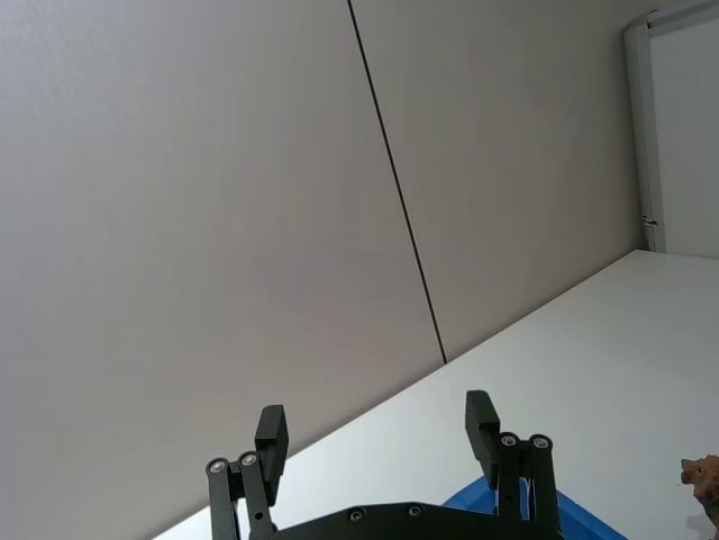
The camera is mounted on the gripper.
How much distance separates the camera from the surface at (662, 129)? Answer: Depth: 66.6 centimetres.
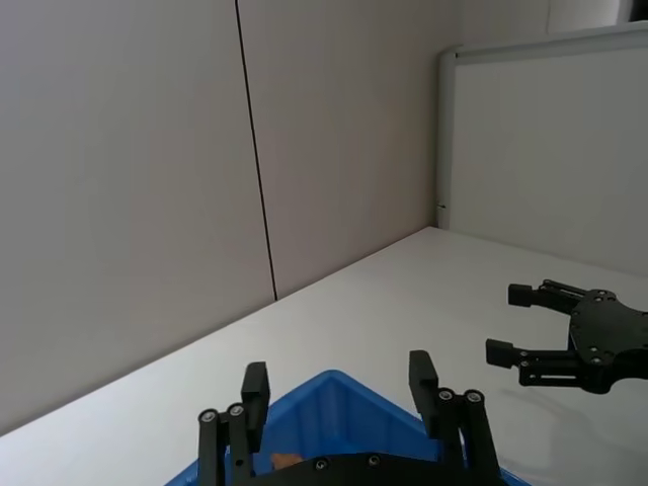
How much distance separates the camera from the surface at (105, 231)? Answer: Depth: 43.5 centimetres.
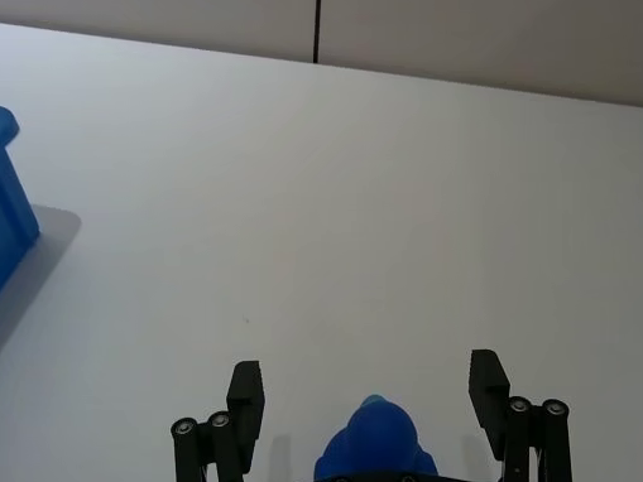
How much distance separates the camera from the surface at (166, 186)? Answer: Depth: 32.4 centimetres.
